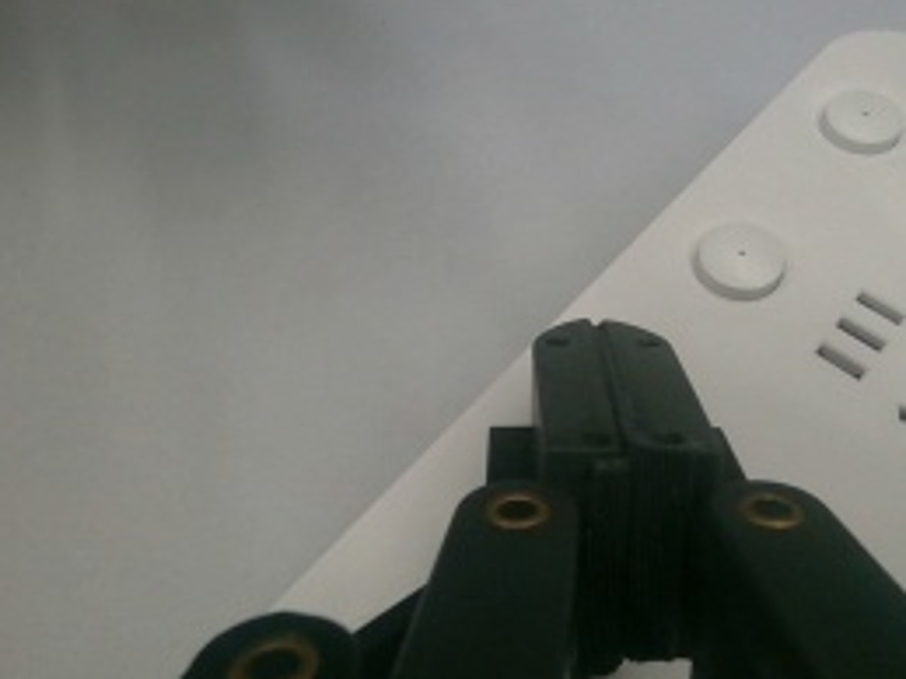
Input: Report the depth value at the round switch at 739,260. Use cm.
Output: I'd estimate 12.7 cm.
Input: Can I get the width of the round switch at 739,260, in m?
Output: Best guess: 0.015 m.
